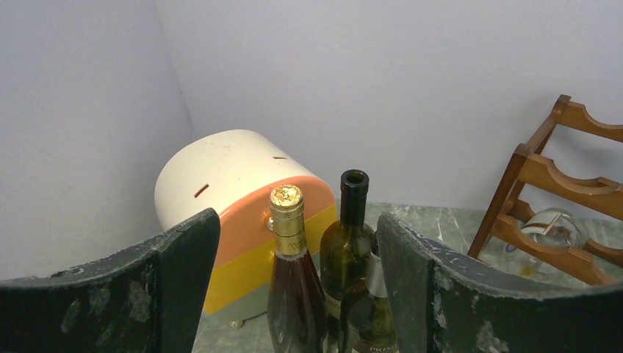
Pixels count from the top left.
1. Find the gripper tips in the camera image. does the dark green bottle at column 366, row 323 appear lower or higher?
lower
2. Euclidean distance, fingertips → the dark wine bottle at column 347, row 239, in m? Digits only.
0.219
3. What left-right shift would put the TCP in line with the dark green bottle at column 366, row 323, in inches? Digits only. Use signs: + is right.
2.4
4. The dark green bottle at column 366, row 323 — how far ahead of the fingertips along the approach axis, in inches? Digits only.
0.2
